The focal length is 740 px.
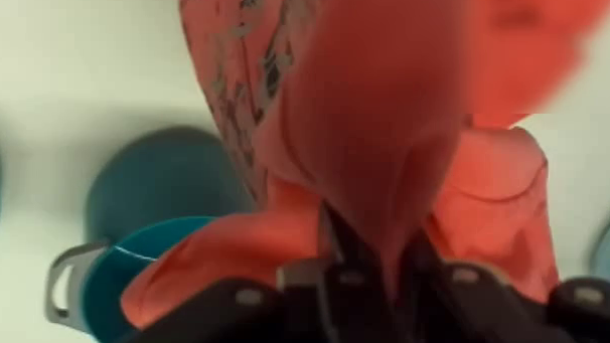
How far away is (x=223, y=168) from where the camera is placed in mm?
394

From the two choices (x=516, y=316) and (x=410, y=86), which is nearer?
(x=516, y=316)

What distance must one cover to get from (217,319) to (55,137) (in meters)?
0.31

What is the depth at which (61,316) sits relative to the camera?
373 mm

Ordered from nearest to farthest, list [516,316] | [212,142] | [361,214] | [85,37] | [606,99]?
[516,316] < [361,214] < [85,37] < [212,142] < [606,99]

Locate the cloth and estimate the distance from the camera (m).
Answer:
(370, 95), 0.158 m

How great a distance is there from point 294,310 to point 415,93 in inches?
2.28

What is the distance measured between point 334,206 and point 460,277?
0.128 feet

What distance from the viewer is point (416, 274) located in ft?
0.46

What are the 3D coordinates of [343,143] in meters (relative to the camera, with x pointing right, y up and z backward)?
(0.008, 0.006, -0.159)

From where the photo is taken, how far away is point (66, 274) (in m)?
0.37

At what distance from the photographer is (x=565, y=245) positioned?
0.55 metres

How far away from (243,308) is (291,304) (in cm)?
1.4

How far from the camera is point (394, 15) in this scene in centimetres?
15.5

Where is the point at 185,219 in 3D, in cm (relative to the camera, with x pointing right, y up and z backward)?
(-5.7, -2.3, -35.0)

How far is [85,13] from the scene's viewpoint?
1.172 feet

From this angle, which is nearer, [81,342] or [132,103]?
[132,103]

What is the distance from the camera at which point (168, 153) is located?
0.39m
